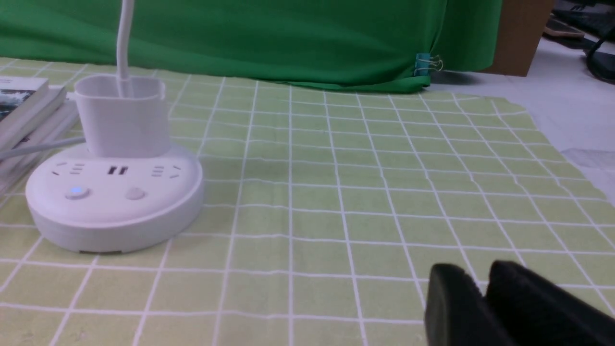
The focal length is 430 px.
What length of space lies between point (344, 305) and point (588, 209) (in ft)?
0.947

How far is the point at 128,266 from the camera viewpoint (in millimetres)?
310

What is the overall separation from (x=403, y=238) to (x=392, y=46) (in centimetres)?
33.6

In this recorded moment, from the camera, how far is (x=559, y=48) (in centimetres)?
90.5

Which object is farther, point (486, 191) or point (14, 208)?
point (486, 191)

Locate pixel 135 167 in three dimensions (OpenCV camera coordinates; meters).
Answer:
(-0.138, -0.007, 0.351)

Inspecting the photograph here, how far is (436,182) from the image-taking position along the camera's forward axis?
1.441 feet

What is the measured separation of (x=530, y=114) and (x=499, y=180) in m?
0.204

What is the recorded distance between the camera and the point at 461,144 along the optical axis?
0.511 meters

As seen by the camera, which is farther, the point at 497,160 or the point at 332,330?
the point at 497,160

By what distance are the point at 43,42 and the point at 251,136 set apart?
32.3 centimetres

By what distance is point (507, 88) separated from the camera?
26.74 inches

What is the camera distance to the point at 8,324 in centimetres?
26.3

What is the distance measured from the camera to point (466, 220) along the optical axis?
1.297 ft

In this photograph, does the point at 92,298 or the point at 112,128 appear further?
the point at 112,128

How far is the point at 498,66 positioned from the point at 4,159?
69.1 centimetres

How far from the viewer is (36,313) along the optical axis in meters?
0.272

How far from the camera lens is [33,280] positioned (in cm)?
29.1

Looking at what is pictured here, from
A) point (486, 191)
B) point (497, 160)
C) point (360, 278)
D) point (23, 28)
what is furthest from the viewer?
point (23, 28)

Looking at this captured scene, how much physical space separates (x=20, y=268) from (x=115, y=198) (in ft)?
0.249

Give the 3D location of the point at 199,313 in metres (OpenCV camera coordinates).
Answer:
(-0.071, 0.089, 0.285)

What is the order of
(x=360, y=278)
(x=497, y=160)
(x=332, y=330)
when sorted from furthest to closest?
(x=497, y=160) > (x=360, y=278) > (x=332, y=330)

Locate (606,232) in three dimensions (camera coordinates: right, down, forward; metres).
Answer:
(0.277, 0.051, 0.404)
